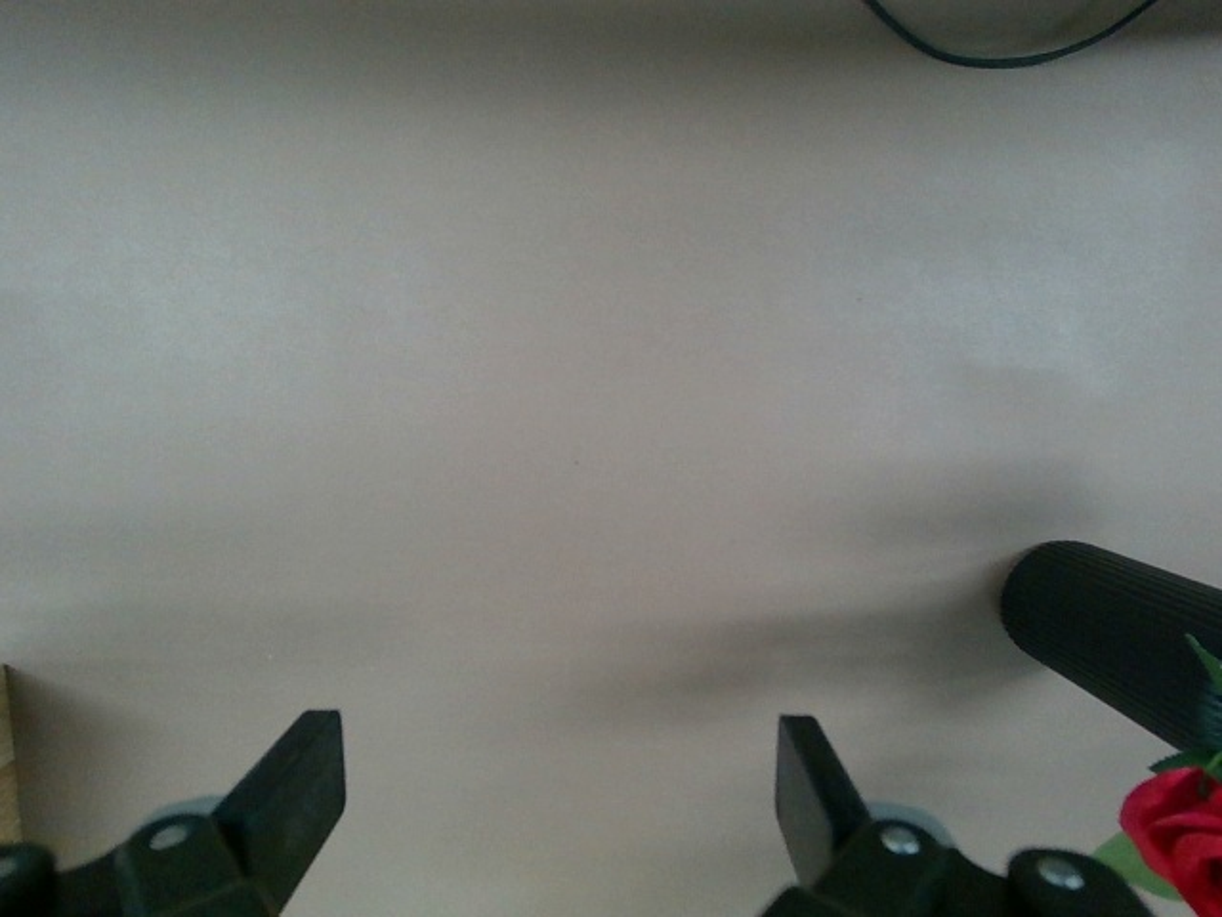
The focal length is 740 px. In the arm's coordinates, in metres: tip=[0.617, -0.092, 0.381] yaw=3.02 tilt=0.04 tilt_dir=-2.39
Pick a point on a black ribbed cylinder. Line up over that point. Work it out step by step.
Black ribbed cylinder: at (1104, 619)
Where the gripper would land: (582, 499)
Gap right in the image ≈ 0.318 m
Gap up in the image ≈ -0.065 m
Image right, in the arm's axes = (cos(yaw), sin(yaw)) = (cos(3.02), sin(3.02)) = (-0.993, 0.121)
Image up, in the arm's axes = (-sin(yaw), cos(yaw)) = (-0.121, -0.993)
Move = gap right * image right + gap up * image up = 0.318 * (-0.993, 0.121) + (-0.065) * (-0.121, -0.993) = (-0.308, 0.103) m
New position = tip + move = (0.617, -0.092) + (-0.308, 0.103) = (0.309, 0.011) m
Length of the move = sqrt((-0.308)^2 + 0.103^2) = 0.325 m
Lined up already (within 0.02 m)? 0.325 >= 0.02, so no
